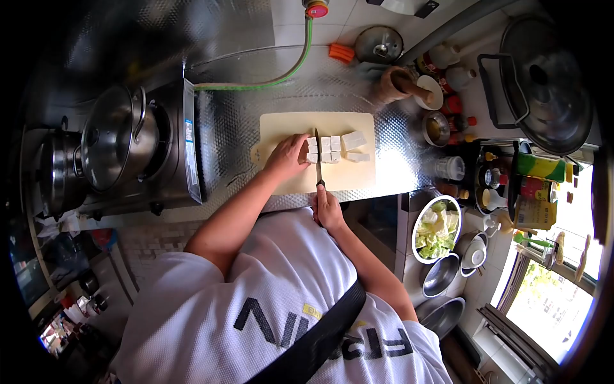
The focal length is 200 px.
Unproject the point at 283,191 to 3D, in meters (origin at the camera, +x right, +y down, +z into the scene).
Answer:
(-0.067, -0.013, 0.555)

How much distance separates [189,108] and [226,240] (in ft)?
1.302

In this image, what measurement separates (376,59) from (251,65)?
15.36 inches

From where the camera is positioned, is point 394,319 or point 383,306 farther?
point 383,306

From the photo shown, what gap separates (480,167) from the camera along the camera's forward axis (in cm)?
51.0

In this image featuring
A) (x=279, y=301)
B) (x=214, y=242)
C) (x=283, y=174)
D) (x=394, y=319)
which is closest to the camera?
(x=279, y=301)

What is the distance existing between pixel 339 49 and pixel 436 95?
37.3cm

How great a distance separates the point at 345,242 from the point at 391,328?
24.3cm

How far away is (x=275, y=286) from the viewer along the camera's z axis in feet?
0.693

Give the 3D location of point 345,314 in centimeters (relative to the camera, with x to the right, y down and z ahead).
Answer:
(5.0, 15.8, 22.5)

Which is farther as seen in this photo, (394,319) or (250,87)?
(250,87)

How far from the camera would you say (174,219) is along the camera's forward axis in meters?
1.194

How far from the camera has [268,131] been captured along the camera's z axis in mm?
536

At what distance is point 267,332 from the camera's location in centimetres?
15.6

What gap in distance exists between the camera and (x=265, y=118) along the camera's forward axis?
1.747 ft

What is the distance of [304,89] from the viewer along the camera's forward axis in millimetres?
722

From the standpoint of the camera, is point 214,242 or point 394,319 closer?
point 394,319

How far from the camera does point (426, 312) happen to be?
664mm

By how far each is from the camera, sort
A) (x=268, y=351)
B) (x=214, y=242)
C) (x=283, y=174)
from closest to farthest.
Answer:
(x=268, y=351) < (x=214, y=242) < (x=283, y=174)

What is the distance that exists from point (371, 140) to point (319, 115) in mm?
179

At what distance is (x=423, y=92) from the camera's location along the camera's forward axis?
39.0cm

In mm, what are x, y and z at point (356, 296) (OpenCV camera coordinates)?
(79, 161, 279)

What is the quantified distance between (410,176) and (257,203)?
515 mm
